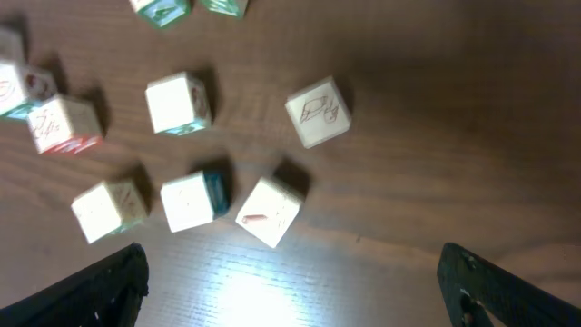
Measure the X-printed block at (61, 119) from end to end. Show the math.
Real size ≈ 4.3 cm
Endpoints: (53, 97), (74, 153)
Size in pixels = √((74 - 53)² + (153 - 97)²) = 60 px
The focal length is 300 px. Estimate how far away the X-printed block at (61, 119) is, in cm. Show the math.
Distance from the camera = focal length × real size / size in pixels = 300 × 4.3 / 60 = 21.5 cm
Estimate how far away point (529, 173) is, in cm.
18.5
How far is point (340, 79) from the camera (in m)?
0.203
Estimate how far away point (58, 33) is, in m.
0.236
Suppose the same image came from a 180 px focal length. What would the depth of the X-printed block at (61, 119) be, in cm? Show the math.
Distance from the camera = focal length × real size / size in pixels = 180 × 4.3 / 60 = 12.9 cm
